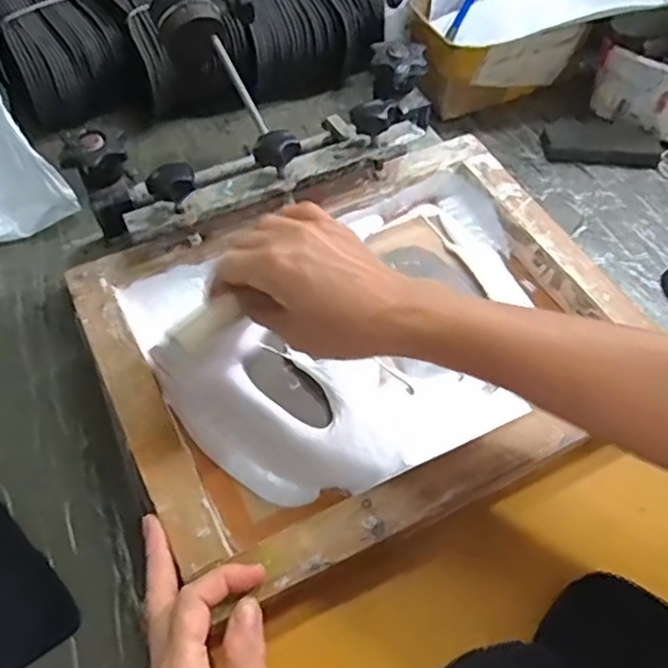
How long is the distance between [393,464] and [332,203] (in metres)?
0.216

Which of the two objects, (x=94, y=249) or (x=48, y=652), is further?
(x=94, y=249)

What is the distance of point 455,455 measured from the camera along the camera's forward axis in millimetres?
389

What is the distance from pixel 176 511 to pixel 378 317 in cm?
16.4

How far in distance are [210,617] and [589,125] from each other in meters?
0.605

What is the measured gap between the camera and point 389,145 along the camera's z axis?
0.493 metres

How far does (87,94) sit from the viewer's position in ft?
2.138

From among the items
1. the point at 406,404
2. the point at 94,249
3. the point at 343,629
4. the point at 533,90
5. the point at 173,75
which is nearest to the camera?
the point at 343,629

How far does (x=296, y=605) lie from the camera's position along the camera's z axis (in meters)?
0.370

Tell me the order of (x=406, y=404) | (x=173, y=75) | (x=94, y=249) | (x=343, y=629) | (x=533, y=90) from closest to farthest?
(x=343, y=629), (x=406, y=404), (x=94, y=249), (x=173, y=75), (x=533, y=90)

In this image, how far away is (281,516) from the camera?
395 millimetres

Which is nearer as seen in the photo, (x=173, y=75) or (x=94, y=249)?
(x=94, y=249)

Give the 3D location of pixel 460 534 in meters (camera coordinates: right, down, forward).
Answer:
(0.077, 0.121, 0.384)

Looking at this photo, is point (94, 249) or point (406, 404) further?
point (94, 249)

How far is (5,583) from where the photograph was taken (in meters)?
0.415

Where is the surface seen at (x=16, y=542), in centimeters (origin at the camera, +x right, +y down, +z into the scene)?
(-21.7, 14.3, 43.0)

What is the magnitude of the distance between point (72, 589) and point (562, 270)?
408 mm

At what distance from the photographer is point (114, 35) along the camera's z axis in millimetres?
646

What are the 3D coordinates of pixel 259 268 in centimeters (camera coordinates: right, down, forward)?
(-4.2, -3.6, 35.0)

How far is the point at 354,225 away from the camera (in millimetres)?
529

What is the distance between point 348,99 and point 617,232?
1.036 feet

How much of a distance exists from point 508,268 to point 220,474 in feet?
0.891

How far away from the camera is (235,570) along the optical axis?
0.338 meters
